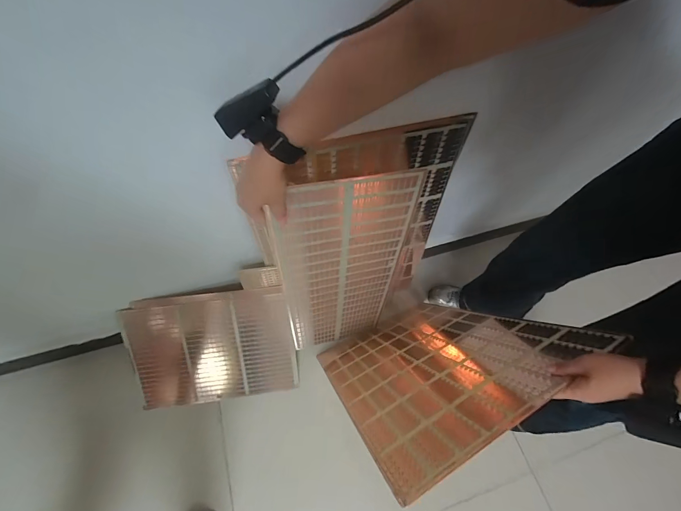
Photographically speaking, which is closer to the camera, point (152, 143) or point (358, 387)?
point (152, 143)

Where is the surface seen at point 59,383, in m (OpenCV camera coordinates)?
(-0.897, 0.407, 0.974)

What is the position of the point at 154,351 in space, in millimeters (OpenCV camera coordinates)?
(-510, 262, 839)

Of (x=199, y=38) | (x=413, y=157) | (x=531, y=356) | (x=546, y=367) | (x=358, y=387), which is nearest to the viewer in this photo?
(x=199, y=38)

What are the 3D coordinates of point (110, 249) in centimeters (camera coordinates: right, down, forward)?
(-50.9, -1.3, 67.6)

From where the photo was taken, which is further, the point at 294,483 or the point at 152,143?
the point at 294,483

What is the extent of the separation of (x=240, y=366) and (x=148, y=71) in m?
0.738

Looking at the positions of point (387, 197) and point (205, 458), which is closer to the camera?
point (387, 197)

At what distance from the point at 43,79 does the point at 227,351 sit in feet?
2.252

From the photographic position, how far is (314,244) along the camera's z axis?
0.539 m

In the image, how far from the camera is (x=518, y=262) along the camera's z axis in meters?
0.659

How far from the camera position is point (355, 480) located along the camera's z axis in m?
0.881

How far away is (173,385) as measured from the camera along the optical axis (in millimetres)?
865

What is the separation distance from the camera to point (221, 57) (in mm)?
400

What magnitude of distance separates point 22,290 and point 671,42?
4.543 ft

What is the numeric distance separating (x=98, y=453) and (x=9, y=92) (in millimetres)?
951

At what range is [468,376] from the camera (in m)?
0.543

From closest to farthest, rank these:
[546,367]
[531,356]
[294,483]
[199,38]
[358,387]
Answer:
[199,38]
[546,367]
[531,356]
[358,387]
[294,483]

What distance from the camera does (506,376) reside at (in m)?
0.483

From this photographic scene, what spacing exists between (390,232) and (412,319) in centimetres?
47.1

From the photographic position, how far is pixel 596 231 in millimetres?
574

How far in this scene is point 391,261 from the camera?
650 millimetres

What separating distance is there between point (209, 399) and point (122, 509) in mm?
340
